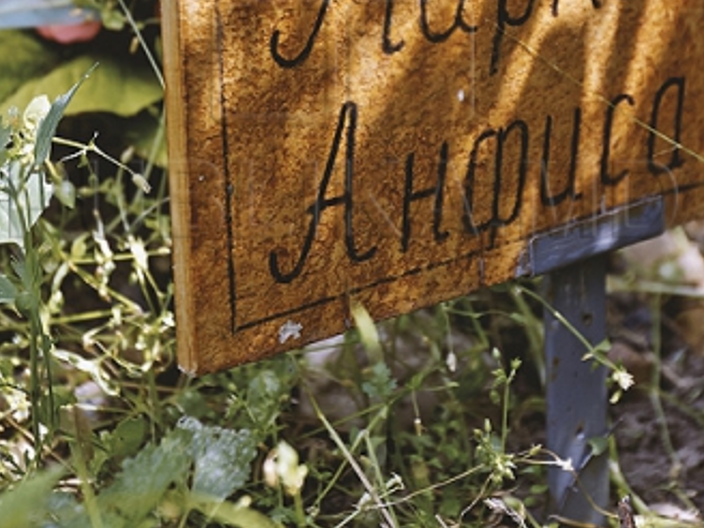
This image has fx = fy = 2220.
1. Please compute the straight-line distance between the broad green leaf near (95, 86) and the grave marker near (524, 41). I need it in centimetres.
24.3
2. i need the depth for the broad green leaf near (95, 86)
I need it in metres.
1.151
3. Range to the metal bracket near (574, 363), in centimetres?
110.3
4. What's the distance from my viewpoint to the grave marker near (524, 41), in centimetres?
103.7
